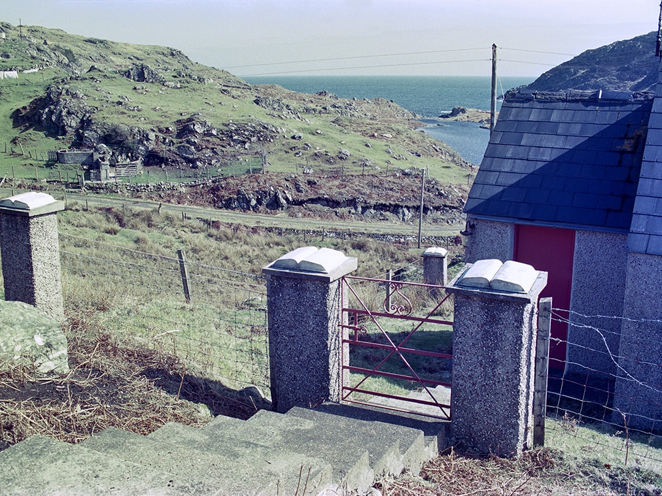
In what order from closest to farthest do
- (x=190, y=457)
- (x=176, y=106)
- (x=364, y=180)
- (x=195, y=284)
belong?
(x=190, y=457)
(x=195, y=284)
(x=364, y=180)
(x=176, y=106)

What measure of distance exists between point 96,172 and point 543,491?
1473 inches

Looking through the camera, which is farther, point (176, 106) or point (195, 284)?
point (176, 106)

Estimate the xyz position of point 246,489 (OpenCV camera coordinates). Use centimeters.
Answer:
(-48, 136, 334)

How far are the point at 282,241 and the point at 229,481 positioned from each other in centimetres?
2393

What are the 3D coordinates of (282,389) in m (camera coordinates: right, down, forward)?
(-0.53, 1.55, 6.49)

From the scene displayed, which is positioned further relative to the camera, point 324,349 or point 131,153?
point 131,153

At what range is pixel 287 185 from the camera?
1546 inches

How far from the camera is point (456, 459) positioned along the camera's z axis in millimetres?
5384

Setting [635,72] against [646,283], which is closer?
[646,283]

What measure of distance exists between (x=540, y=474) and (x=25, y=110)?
52587 millimetres

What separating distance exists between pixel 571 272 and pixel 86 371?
8879mm

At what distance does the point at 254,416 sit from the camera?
18.0ft

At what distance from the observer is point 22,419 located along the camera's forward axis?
16.4ft

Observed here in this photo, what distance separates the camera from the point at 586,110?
12734 millimetres

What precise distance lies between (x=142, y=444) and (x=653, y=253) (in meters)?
8.01

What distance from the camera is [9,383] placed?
5756 mm

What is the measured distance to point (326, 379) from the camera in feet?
20.6

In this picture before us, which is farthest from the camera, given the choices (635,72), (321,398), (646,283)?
(635,72)

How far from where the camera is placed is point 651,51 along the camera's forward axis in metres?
64.5

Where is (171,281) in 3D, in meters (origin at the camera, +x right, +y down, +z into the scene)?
(-4.16, 0.87, 15.45)

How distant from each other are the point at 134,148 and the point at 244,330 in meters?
36.6

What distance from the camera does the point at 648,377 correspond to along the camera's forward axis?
9.12 metres
